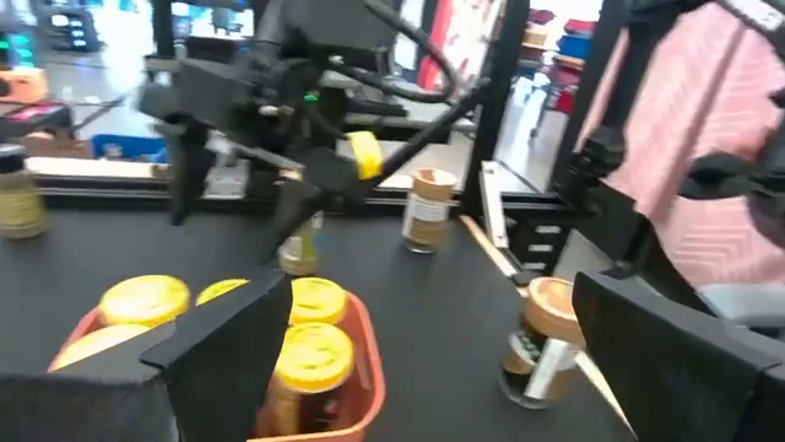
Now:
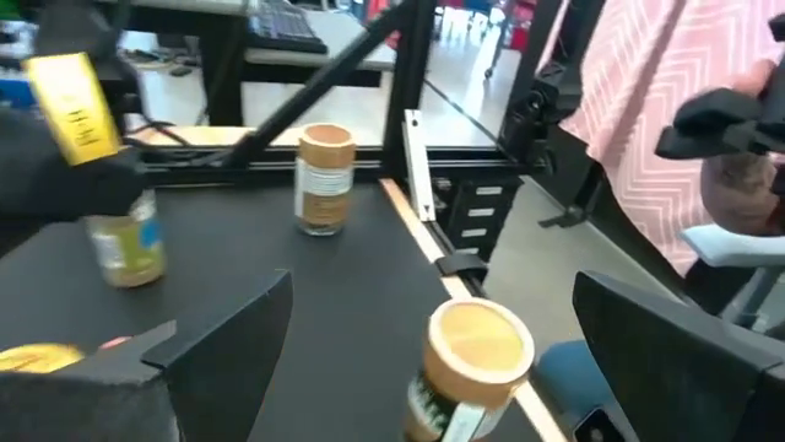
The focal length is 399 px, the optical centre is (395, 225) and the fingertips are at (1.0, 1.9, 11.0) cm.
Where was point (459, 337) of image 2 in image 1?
[548, 294]
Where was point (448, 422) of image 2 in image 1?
[540, 356]
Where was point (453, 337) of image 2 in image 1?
[544, 294]
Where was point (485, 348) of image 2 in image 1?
[564, 302]
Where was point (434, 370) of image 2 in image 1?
[532, 314]
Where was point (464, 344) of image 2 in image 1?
[551, 298]
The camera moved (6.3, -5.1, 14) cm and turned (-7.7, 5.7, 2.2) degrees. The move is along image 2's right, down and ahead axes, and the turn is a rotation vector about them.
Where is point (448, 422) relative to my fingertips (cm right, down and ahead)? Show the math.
In image 1: (540, 356)
Lens distortion: small
Without the rotation = (540, 356) rotated by (7.7, -5.7, -2.2) degrees = (496, 291)
Disparity in y = 291 - 422 = -131 px
Pixels from centre = 291 - 225 = 66 px
Depth = (focal length · move down - pixels from centre · move ahead) / disparity = (399 · (-5.1) - 66 · 14) / (-131) = (-2034.9 - 924) / (-131) = -2958.9 / (-131) = 22.6 cm
Right of the camera = (x - centre x) · depth / focal length = (448 - 395) · 22.6 / 399 = 3.0 cm
Down from the camera = (y - centre y) · depth / focal length = (422 - 225) · 22.6 / 399 = 11.2 cm
From the fingertips = (right, down, depth) - fingertips = (3.0, 11.2, 22.6) - (1.0, 1.9, 11.0) = (2.0, 9.3, 11.6) cm
Is that point where the fingertips would close? no
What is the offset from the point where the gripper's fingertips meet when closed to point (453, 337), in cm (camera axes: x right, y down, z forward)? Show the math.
In image 1: (544, 294)
Lens distortion: small
Without the rotation = (544, 294) rotated by (7.7, -5.7, -2.2) degrees = (500, 234)
Disparity in y = 234 - 337 = -103 px
Pixels from centre = 234 - 225 = 9 px
Depth = (focal length · move down - pixels from centre · move ahead) / disparity = (399 · (-5.1) - 9 · 14) / (-103) = (-2034.9 - 126) / (-103) = -2160.9 / (-103) = 21.0 cm
Right of the camera = (x - centre x) · depth / focal length = (453 - 395) · 21.0 / 399 = 3.1 cm
Down from the camera = (y - centre y) · depth / focal length = (337 - 225) · 21.0 / 399 = 5.9 cm
From the fingertips = (right, down, depth) - fingertips = (3.1, 5.9, 21.0) - (1.0, 1.9, 11.0) = (2.1, 4.0, 10.0) cm
Is that point where the fingertips would close? no
